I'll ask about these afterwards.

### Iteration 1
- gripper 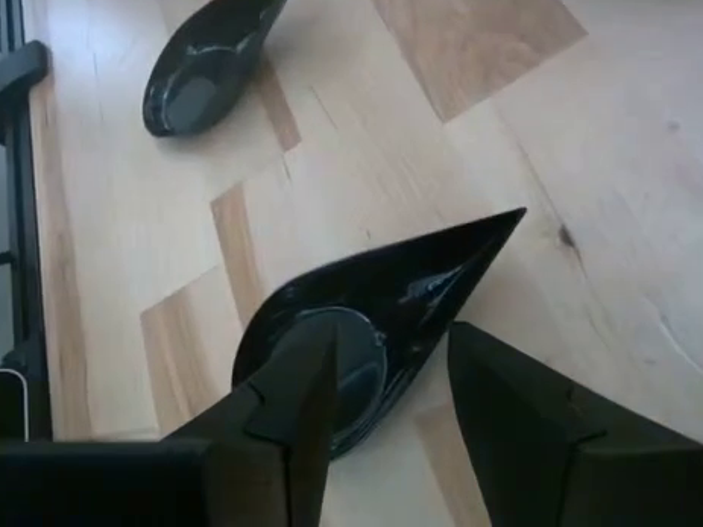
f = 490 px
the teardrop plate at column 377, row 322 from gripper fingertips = 0.020 m

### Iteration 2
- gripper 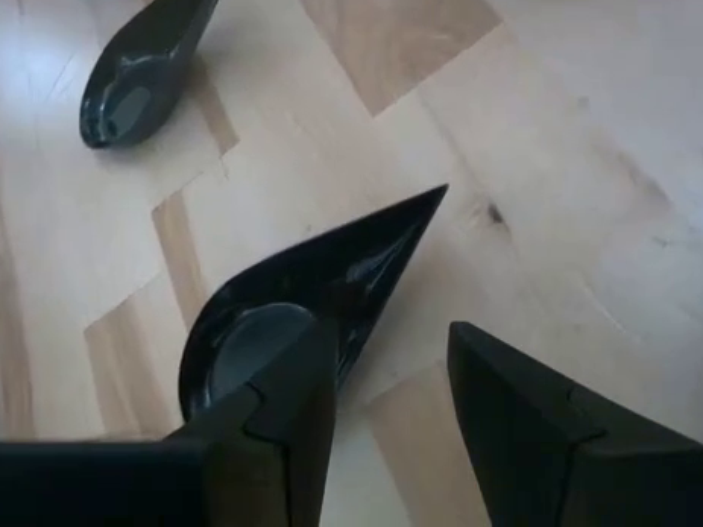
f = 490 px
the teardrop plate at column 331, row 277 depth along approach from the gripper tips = 0.018 m

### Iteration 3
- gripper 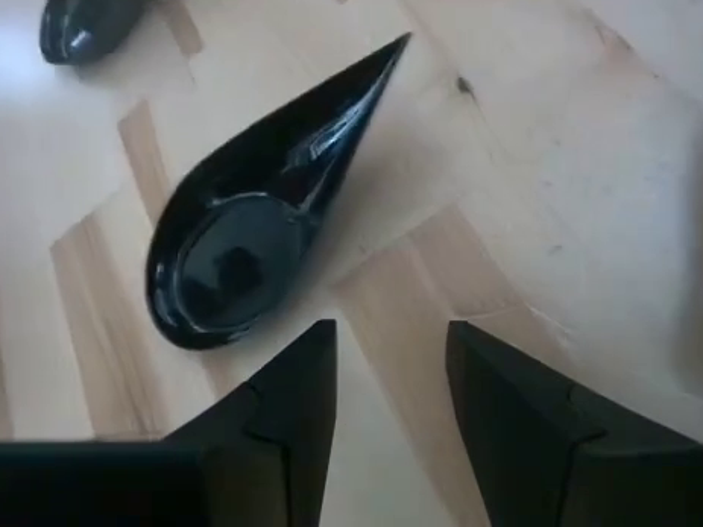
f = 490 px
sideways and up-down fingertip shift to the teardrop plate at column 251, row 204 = 0.031 m left; 0.030 m up
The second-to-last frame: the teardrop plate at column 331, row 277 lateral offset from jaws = 0.014 m left
